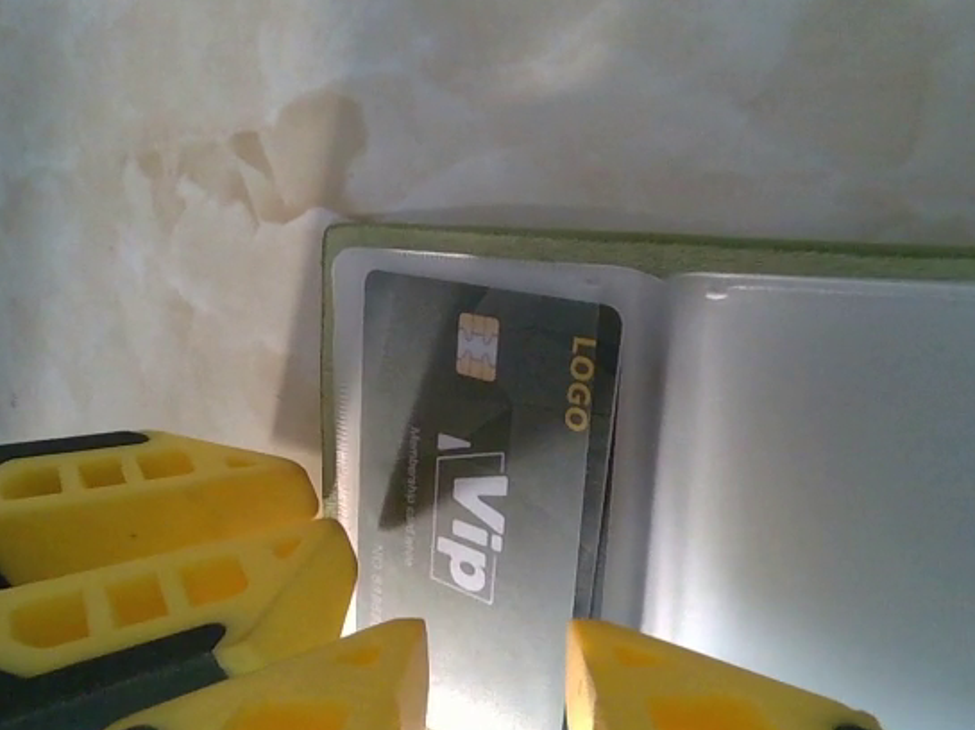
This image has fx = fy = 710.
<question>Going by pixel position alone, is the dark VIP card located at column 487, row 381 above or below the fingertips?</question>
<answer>Above.</answer>
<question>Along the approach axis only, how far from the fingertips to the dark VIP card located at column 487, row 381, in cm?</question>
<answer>4.2 centimetres.</answer>
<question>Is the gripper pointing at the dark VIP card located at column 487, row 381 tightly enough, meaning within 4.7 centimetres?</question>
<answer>Yes.</answer>
